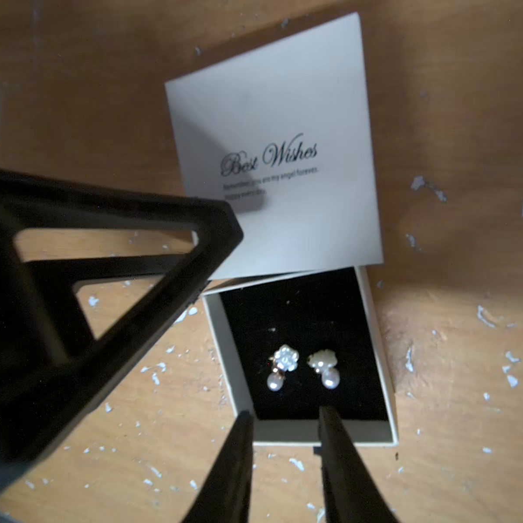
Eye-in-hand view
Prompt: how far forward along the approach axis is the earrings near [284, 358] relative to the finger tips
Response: 0.047 meters

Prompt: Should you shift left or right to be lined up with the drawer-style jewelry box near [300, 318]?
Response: right

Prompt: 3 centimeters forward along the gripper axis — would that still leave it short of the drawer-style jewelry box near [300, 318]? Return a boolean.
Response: true

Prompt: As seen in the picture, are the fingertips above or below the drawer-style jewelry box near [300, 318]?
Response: below

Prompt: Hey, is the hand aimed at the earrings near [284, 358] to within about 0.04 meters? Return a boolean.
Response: true

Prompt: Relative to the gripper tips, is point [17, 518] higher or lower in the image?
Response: lower

